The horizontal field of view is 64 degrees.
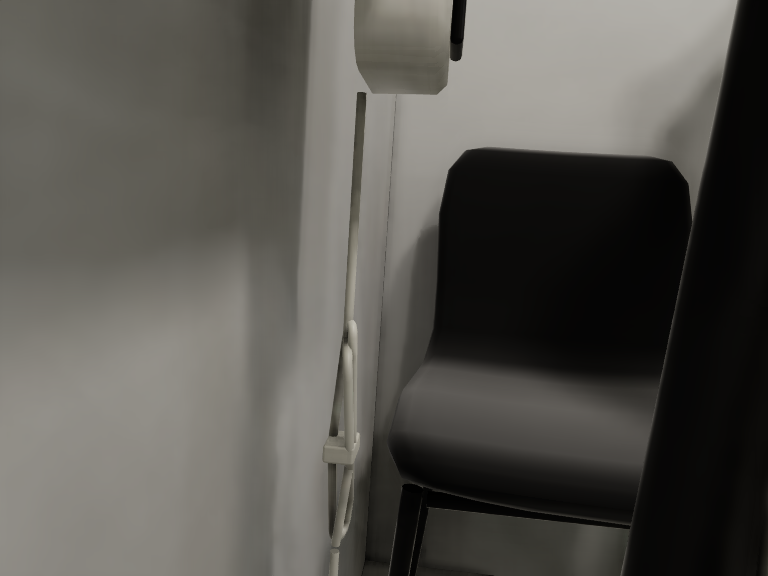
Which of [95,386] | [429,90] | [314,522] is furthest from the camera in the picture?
[314,522]

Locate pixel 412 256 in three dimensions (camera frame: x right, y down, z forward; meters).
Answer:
(0.053, -0.059, 1.138)

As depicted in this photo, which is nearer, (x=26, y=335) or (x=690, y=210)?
(x=26, y=335)

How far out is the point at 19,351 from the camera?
0.16 metres

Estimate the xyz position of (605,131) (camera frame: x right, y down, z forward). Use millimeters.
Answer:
(391, -276, 1077)

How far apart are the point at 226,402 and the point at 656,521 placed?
21.3 centimetres

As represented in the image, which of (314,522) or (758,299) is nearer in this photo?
(758,299)

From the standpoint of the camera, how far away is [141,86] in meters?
0.21

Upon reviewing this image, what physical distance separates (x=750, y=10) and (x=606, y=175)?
796 mm

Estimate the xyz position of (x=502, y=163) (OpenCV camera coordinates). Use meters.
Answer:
(0.197, -0.207, 1.016)

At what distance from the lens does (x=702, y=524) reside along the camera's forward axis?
0.25 meters

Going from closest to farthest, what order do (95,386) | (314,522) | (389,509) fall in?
(95,386)
(314,522)
(389,509)

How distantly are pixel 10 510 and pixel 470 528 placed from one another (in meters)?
1.14

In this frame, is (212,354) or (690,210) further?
(690,210)

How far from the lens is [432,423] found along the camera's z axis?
0.64 m

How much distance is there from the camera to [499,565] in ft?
3.91

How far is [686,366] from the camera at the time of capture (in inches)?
10.16

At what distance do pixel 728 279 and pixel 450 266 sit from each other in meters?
0.76

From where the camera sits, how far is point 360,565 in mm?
1134

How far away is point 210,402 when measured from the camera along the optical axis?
296 mm

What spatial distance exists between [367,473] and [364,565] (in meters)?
0.21

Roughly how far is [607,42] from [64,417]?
110.7 cm

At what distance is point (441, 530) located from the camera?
119.5 centimetres
